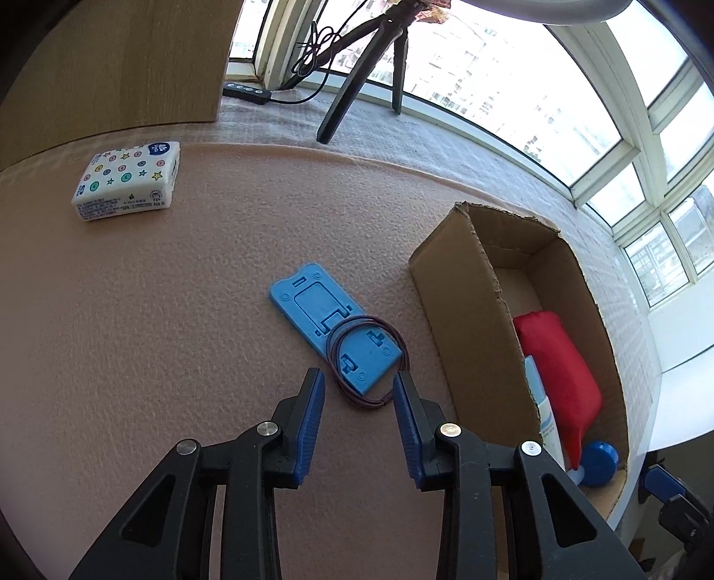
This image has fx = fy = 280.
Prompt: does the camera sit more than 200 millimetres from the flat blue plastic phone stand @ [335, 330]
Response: no

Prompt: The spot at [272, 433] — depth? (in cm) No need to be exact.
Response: around 7 centimetres

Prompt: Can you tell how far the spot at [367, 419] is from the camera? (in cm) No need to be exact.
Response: around 14 centimetres

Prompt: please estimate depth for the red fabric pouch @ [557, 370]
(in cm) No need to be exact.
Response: around 14 centimetres

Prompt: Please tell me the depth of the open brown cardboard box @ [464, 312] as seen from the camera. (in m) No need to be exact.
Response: around 0.14 metres

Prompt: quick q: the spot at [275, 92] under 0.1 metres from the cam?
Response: no

